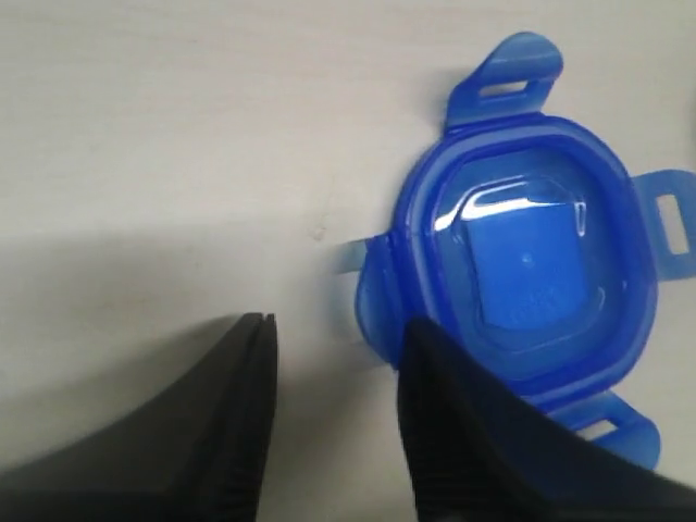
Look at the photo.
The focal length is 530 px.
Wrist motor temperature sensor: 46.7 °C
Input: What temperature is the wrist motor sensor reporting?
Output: The wrist motor sensor is reporting 46.7 °C.
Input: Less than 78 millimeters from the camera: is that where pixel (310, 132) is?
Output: No.
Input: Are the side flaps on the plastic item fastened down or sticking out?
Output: Sticking out
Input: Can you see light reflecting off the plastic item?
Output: Yes, it has shiny highlights
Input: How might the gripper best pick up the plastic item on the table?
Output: Pinch it gently by its rim
